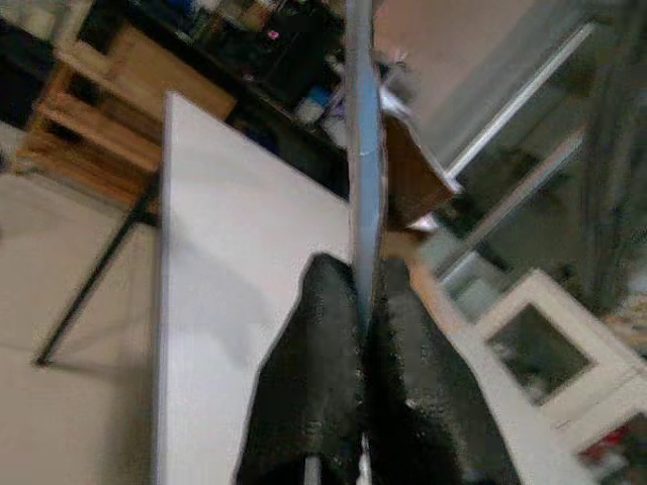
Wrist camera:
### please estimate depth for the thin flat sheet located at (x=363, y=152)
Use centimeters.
Around 9.0 centimeters.

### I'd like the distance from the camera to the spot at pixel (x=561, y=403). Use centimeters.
Around 102.1 centimeters.

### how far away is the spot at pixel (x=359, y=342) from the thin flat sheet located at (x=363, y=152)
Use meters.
Around 0.042 meters.

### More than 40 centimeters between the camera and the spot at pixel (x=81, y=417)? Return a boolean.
True

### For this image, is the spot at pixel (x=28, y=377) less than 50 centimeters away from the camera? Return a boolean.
False

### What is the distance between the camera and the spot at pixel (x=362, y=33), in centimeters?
Around 9.4 centimeters.

